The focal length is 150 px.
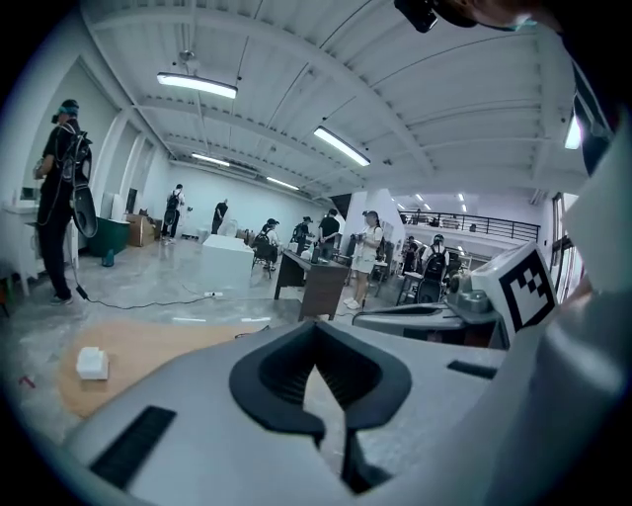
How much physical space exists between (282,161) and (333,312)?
13.265 feet

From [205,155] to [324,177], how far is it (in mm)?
3539

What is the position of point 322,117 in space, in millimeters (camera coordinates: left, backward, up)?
(-120, -1892, 2107)

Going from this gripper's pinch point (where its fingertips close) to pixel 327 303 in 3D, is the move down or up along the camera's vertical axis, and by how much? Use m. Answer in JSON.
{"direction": "down", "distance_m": 0.520}

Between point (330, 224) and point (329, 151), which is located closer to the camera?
point (329, 151)

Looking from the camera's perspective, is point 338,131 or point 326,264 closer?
point 326,264

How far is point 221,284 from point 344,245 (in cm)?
351.9

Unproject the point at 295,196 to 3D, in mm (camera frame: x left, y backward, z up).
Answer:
(687, -5190, 1965)

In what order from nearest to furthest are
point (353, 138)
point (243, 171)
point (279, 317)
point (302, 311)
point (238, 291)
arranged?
point (302, 311) → point (279, 317) → point (238, 291) → point (353, 138) → point (243, 171)

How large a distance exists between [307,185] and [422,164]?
3.531 metres

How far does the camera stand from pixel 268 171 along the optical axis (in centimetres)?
425.3

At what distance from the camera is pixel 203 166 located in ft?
11.812

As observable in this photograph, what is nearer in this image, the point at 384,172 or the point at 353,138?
the point at 353,138

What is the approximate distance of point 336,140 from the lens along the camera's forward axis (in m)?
2.026

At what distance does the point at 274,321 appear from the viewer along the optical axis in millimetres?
1520

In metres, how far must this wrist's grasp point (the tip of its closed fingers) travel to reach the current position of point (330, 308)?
1.596

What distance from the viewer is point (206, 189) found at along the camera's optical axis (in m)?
3.967

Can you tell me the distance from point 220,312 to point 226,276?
724 millimetres

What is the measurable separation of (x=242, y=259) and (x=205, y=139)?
10.522 feet

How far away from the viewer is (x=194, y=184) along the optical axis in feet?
12.214

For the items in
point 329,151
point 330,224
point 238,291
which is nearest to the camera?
point 238,291

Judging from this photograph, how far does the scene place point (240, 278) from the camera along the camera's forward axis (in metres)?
2.090

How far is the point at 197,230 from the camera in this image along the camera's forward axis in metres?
4.235

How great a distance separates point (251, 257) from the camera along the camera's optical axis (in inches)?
83.39

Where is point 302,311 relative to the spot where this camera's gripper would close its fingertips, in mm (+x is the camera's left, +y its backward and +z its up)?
(127, -1289, -548)

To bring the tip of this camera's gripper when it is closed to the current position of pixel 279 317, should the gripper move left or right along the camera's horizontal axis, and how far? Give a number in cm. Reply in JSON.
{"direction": "left", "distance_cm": 41.3}

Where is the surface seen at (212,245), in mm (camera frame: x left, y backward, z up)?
(1424, -1854, 69)
